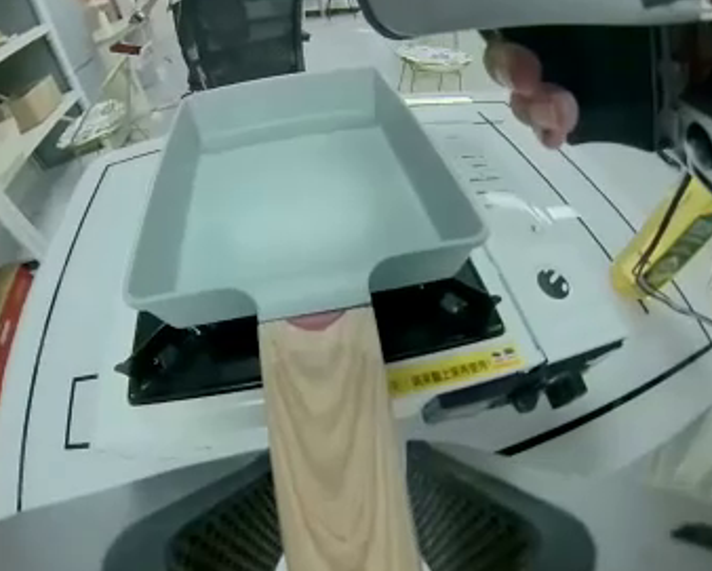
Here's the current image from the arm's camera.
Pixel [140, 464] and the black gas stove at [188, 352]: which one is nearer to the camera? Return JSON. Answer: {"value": "black gas stove at [188, 352]"}
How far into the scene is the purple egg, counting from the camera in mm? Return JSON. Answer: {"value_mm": null}
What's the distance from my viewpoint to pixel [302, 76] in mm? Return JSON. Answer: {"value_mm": 228}
